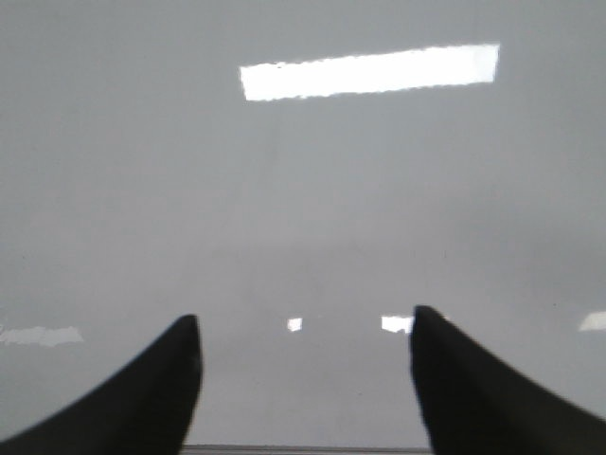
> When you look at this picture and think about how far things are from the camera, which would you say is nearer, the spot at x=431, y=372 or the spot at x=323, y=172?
the spot at x=431, y=372
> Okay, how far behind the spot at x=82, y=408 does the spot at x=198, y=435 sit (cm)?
25 cm
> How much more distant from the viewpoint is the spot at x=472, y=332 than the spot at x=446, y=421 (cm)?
22 cm
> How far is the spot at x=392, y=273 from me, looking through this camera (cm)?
33 cm
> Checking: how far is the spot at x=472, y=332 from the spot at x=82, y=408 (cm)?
29 cm
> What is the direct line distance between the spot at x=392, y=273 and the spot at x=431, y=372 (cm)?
23 cm
